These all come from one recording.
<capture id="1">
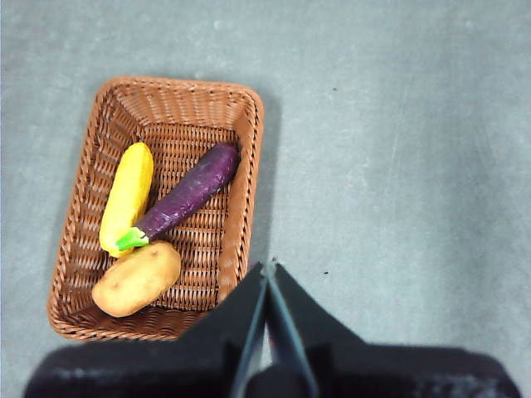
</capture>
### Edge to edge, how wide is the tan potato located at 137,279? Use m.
0.056 metres.

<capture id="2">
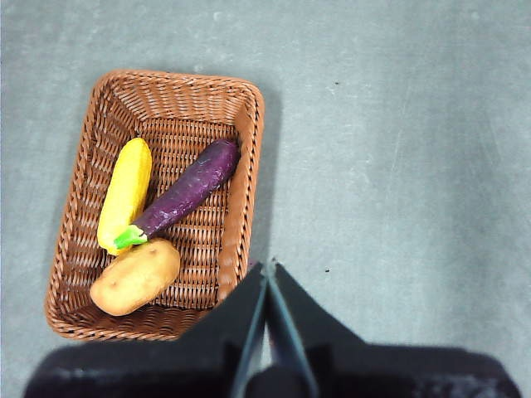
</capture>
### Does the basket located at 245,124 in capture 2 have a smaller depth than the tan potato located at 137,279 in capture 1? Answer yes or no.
No.

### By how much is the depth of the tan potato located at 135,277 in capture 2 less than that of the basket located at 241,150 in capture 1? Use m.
0.083 metres.

